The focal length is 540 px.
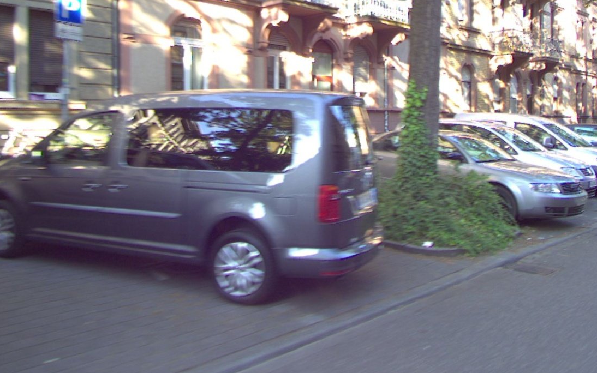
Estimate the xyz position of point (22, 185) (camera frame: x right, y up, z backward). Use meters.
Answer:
(-2.94, 0.01, -5.61)

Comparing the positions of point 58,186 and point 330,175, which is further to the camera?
point 58,186

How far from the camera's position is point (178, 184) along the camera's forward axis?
4.88 metres

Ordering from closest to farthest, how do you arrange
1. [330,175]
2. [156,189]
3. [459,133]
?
[330,175]
[156,189]
[459,133]

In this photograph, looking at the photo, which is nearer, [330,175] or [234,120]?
[330,175]

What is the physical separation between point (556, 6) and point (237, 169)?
102 ft

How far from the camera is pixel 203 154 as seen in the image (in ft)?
16.0

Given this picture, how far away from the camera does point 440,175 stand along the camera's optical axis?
7.93 meters

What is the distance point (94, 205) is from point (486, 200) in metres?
5.13

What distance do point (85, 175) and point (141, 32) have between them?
295 inches

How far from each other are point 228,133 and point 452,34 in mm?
18247

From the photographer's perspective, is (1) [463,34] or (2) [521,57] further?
(2) [521,57]

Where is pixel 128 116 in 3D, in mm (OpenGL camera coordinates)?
(-1673, 655, -5178)

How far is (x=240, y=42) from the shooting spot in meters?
14.1

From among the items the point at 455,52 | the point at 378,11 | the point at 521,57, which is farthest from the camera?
the point at 521,57

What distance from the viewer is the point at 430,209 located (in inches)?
280

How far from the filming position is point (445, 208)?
7.27 m

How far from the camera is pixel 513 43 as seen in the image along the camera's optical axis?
83.5 ft

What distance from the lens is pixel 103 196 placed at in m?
5.21

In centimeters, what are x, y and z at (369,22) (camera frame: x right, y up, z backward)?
(220, 494, -1666)

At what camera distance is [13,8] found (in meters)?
10.0

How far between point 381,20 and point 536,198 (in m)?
10.2

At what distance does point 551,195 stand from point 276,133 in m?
5.28
